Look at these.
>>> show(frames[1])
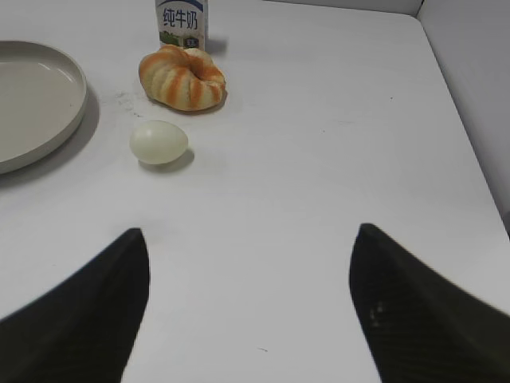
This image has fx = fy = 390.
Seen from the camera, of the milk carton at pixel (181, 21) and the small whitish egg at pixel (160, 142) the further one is the milk carton.
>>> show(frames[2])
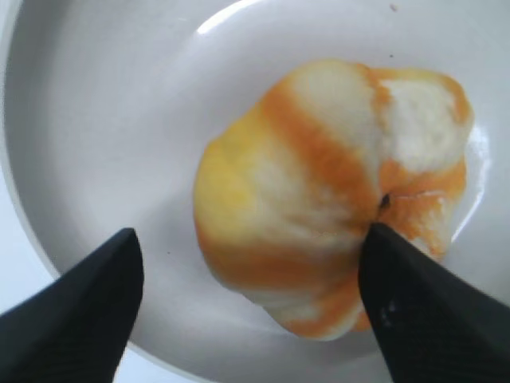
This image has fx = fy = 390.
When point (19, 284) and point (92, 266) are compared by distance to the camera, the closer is point (92, 266).
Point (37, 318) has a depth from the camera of 7.4cm.
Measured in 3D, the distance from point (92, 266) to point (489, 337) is 8.3cm.
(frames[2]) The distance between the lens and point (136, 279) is 11.5cm.
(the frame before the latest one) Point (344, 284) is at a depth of 35.6cm.
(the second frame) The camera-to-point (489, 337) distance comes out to 6.5cm.
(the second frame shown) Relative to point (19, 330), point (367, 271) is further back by 4.5cm.
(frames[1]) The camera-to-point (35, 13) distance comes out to 64.7cm.
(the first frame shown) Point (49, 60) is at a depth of 50.8cm.
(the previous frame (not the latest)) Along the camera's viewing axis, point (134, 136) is 39.7cm out.
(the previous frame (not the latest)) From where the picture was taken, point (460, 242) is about 39.1cm away.
